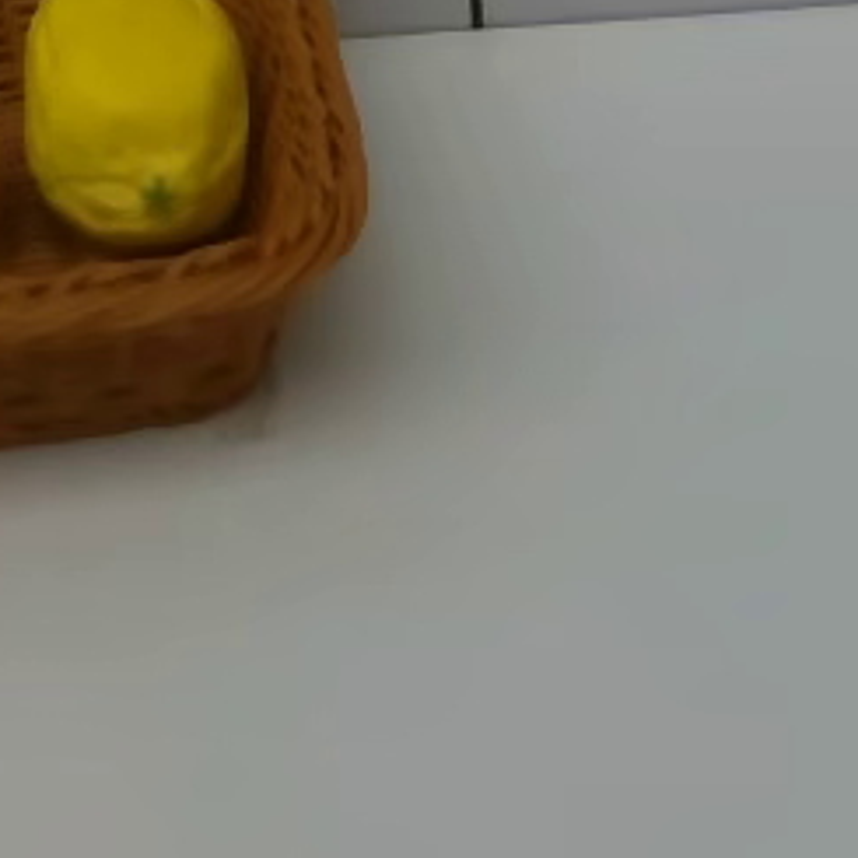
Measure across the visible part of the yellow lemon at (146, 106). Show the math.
Physical size ≈ 5.5 cm
Edge pixels: (29, 106), (246, 106)
Size in pixels = 246 - 29 = 217 px
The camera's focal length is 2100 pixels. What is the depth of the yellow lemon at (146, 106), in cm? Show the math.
Distance from the camera = focal length · physical size / size in pixels = 2100 · 5.5 / 217 = 53.2 cm
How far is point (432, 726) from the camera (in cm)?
48.7
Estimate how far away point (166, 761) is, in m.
0.483
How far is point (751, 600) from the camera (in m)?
0.512
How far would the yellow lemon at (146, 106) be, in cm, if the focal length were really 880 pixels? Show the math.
Distance from the camera = focal length · physical size / size in pixels = 880 · 5.5 / 217 = 22.3 cm
